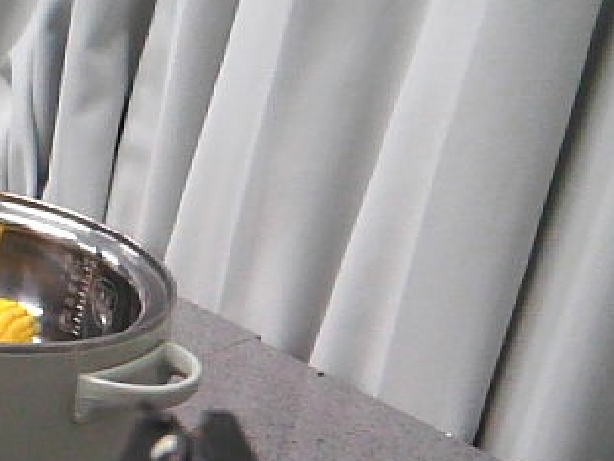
Would the point at (430,385) be more than 0.4 meters from the camera in this shot? Return a boolean. Answer: true
So is the point at (591,385) further from the camera than 0.5 meters, would you say? Return a boolean. Answer: true
Does the point at (236,71) appear deeper in the image than the point at (613,348)? Return a boolean. Answer: true
The point at (246,14) vs the point at (67,285): is the first one nearer the camera? Return a boolean. Answer: false
Find the depth of the point at (483,397). Answer: 0.786 meters
How far apart, point to point, are the point at (236,71) and the point at (591,385)? Answer: 0.385 meters
